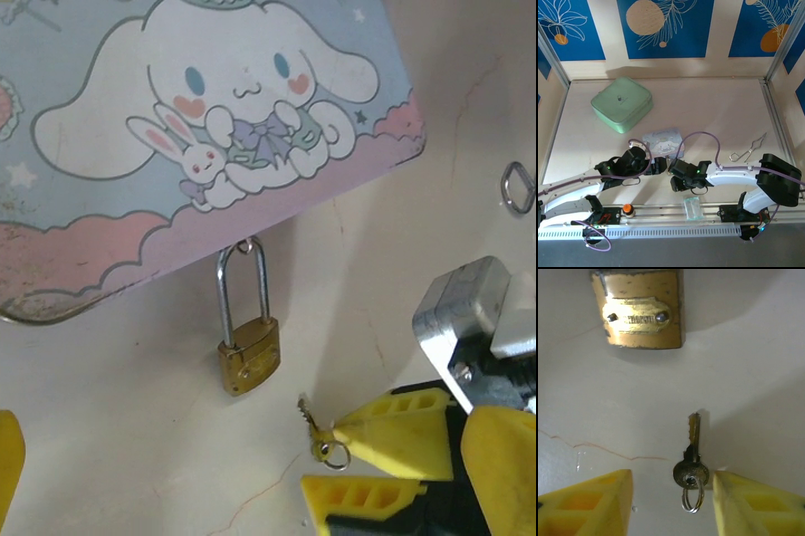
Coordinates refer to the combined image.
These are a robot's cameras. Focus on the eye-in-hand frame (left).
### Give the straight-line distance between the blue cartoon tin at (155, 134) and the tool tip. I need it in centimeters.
7.6 cm

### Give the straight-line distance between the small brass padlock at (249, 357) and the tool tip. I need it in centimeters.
9.2 cm

